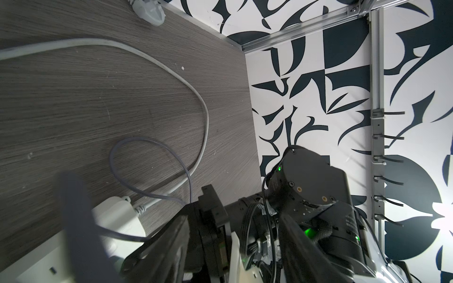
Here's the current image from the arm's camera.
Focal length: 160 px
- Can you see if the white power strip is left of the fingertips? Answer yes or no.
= yes
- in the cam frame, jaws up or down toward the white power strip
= down
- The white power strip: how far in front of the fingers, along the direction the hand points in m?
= 0.021
